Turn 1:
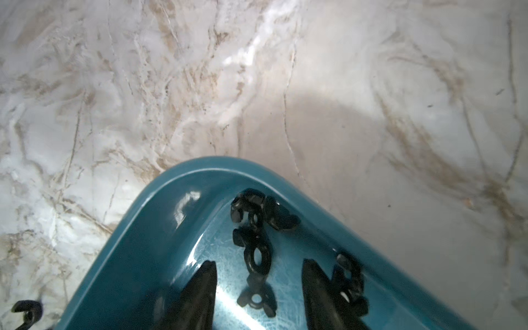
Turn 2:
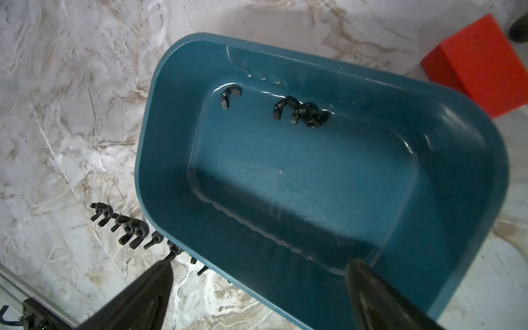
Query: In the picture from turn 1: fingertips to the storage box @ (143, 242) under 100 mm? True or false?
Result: true
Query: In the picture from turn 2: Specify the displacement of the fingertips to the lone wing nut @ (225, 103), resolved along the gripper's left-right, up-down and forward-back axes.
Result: Expressed in the hand's own frame, the displacement to the lone wing nut @ (225, 103) is 40 mm to the left, 52 mm up and 148 mm forward.
